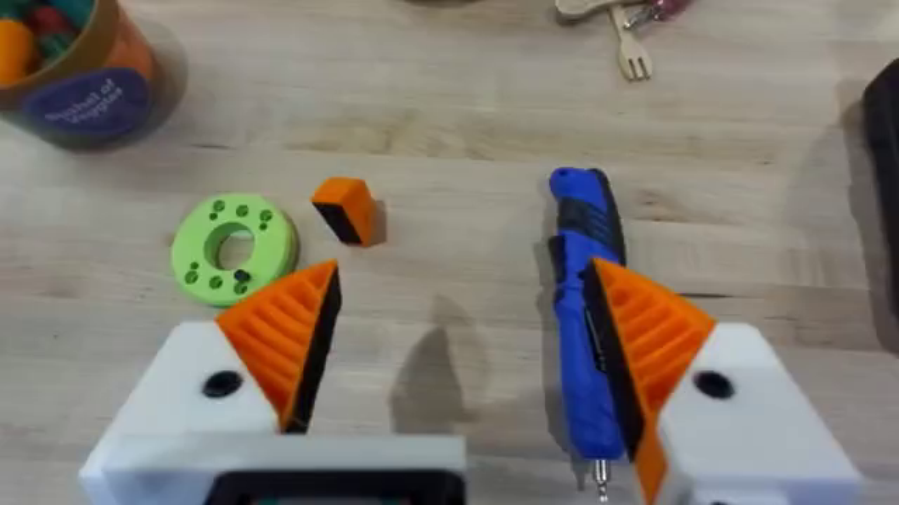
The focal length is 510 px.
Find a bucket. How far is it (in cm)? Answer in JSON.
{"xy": [82, 103], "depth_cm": 37.8}
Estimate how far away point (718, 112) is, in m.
0.43
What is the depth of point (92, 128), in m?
0.40
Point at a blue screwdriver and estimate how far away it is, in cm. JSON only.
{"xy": [587, 239], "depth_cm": 35.9}
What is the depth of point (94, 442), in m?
0.36
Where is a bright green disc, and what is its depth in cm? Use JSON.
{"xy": [235, 212], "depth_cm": 38.9}
